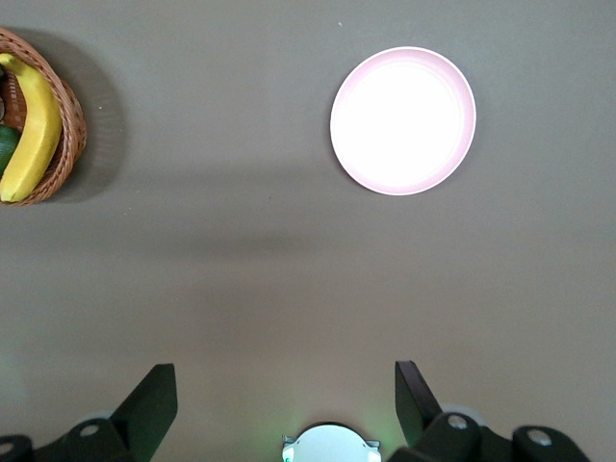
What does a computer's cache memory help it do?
Access frequently used data faster
Distance from camera to the surface at x=42, y=317 minus distance to the pink plate seen at x=401, y=121: what is it (millimeters)?
154 millimeters farther.
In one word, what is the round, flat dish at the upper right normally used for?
Serving
Which has the larger distance to the camera, the surface at x=46, y=375 or the surface at x=531, y=136?
The surface at x=46, y=375 is the farther one.
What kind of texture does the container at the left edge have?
Woven, like wicker
Is the distance from the camera to the surface at x=150, y=274 greater than the distance to the banana seen at x=29, y=125?
yes
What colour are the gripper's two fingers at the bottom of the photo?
Black
How far back from the lens is the surface at x=546, y=345 (millimeters)?
Looks like 612 millimeters.
